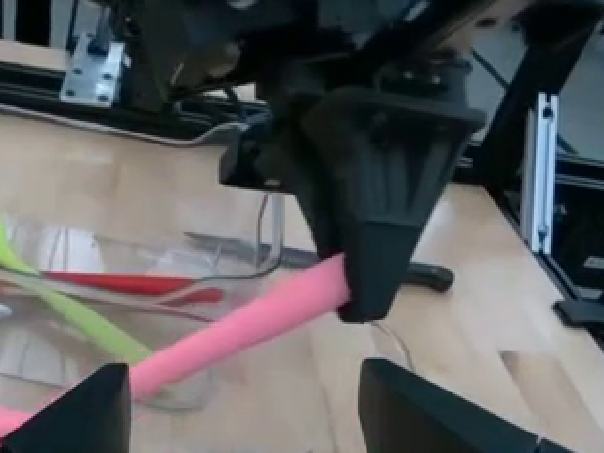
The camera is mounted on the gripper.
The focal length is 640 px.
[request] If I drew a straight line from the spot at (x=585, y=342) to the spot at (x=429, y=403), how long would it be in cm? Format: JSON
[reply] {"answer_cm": 48.9}
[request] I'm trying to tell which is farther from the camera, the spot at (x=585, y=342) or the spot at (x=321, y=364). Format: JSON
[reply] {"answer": "spot at (x=585, y=342)"}
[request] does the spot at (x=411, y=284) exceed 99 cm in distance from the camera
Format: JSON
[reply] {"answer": false}
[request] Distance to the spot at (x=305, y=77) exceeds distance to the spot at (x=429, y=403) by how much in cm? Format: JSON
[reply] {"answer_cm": 14.0}
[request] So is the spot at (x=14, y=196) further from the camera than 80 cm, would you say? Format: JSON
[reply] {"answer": false}
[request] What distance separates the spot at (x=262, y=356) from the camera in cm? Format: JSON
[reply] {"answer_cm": 41.1}
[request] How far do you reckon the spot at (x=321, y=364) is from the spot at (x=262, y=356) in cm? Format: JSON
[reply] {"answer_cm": 3.9}
